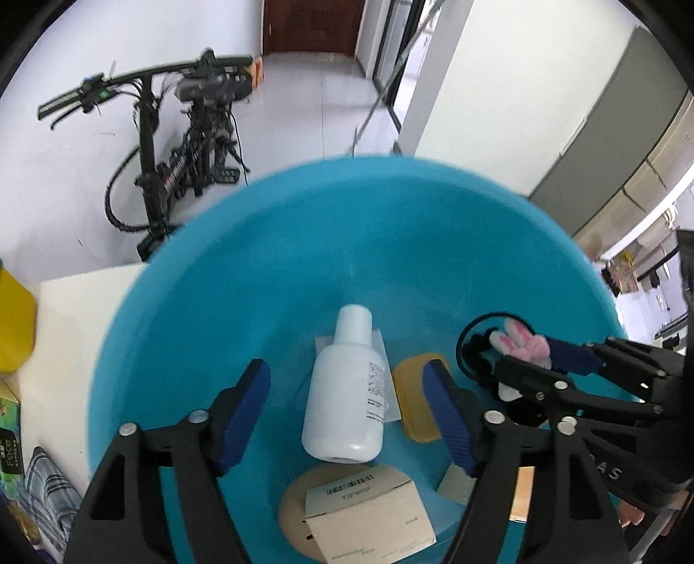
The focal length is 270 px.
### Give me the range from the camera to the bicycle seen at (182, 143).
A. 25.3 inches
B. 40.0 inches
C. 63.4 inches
A. 25.3 inches

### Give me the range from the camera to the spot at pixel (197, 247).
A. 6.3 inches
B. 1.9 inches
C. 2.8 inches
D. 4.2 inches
D. 4.2 inches

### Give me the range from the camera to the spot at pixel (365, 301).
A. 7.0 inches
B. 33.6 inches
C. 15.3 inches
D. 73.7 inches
A. 7.0 inches

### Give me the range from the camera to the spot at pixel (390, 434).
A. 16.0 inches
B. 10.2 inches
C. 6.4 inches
C. 6.4 inches

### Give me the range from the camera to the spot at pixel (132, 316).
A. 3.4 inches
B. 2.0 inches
A. 3.4 inches

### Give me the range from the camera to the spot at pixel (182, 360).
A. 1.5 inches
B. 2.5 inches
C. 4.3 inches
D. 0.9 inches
C. 4.3 inches

